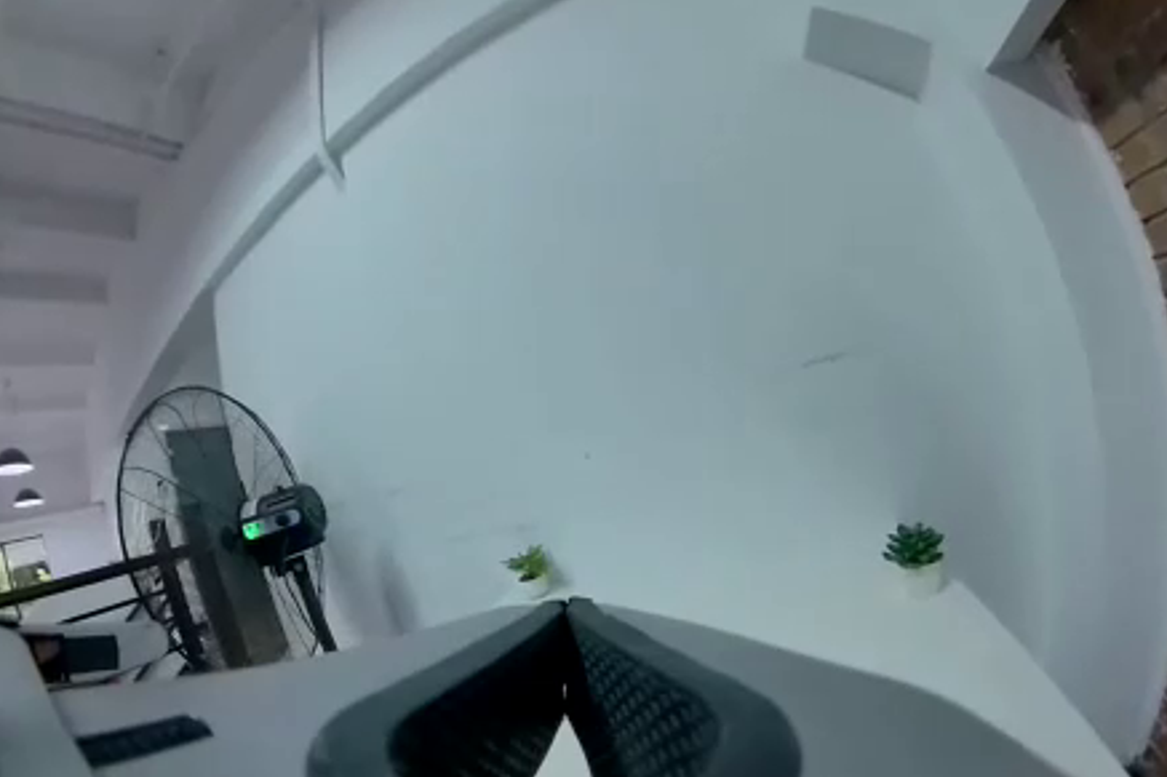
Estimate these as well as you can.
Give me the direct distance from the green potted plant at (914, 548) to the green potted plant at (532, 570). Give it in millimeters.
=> Best guess: 634 millimeters.
